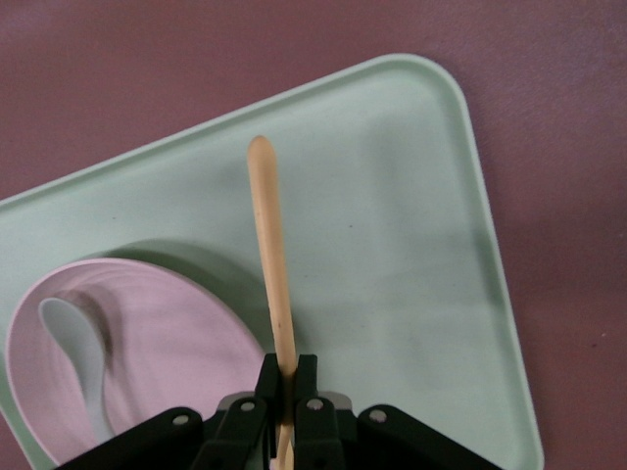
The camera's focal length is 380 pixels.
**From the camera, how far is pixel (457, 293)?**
approximately 20.8 cm

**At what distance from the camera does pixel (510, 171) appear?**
approximately 18.8 cm

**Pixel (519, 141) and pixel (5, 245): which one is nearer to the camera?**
pixel (519, 141)

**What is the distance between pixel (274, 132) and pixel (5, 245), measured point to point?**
approximately 21.3 cm

